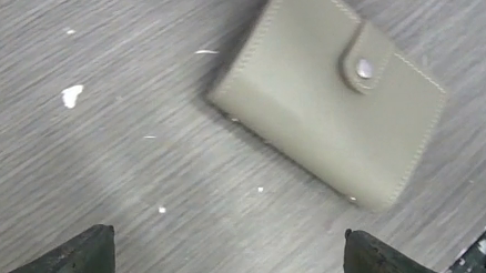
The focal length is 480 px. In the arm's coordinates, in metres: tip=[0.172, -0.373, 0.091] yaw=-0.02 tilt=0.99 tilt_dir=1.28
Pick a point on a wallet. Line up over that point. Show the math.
Wallet: at (323, 88)
Spot straight below the gripper: (169, 229)
Error right in the image ≈ 0.062 m
Error up in the image ≈ 0.063 m
Image right, in the arm's axes = (cos(yaw), sin(yaw)) = (cos(-0.02), sin(-0.02)) = (1.000, -0.020)
Image up, in the arm's axes = (-sin(yaw), cos(yaw)) = (0.020, 1.000)
Move = error right × image right + error up × image up = 0.062 × (1.000, -0.020) + 0.063 × (0.020, 1.000) = (0.063, 0.062) m
Target = tip + move = (0.172, -0.373) + (0.063, 0.062) = (0.235, -0.311) m
Length of the move = √(0.063² + 0.062²) = 0.088 m
Lined up to begin with (within 0.02 m)? 0.088 ≥ 0.02, so no
